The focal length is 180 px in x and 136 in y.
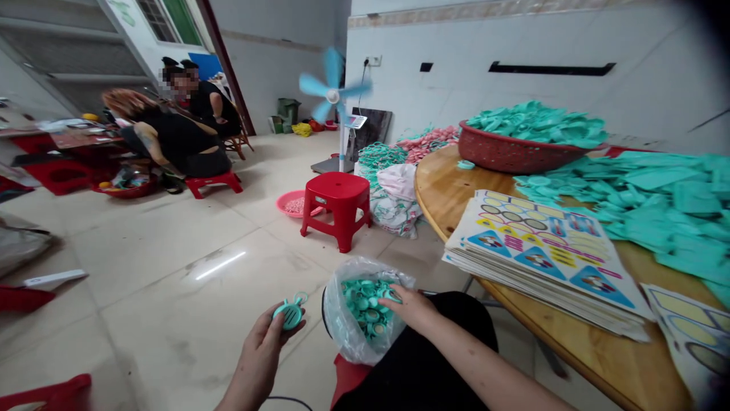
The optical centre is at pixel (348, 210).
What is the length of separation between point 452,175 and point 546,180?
23.9 centimetres

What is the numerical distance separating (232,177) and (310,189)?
1.097 meters

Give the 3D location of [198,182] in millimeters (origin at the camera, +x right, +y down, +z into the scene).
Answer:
(-1208, -295, 1436)

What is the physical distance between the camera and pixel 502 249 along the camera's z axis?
27.0 cm

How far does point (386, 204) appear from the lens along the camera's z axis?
1.212 meters

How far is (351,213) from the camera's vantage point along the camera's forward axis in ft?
3.031

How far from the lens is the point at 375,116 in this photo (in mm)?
1748

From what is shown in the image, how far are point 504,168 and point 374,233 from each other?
882mm

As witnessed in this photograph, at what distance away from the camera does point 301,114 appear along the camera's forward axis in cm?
347.8

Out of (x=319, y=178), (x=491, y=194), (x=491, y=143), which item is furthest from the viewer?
(x=319, y=178)

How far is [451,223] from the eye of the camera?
361 mm

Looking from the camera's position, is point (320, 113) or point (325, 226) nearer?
point (325, 226)

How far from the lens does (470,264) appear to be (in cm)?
26.9

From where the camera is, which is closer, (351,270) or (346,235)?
(351,270)

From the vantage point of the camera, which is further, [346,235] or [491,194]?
[346,235]

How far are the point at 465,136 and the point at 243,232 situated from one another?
1.388 metres

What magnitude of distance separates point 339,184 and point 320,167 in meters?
1.213

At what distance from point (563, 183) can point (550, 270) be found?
46.5 cm

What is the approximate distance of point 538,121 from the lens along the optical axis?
0.485 metres

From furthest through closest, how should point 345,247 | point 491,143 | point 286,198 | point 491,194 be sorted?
point 286,198
point 345,247
point 491,143
point 491,194

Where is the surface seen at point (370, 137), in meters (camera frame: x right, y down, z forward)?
(0.230, -1.028, 1.892)

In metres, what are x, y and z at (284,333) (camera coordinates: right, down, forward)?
(-0.105, 0.272, 0.296)

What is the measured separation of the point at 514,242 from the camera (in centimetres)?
28.7
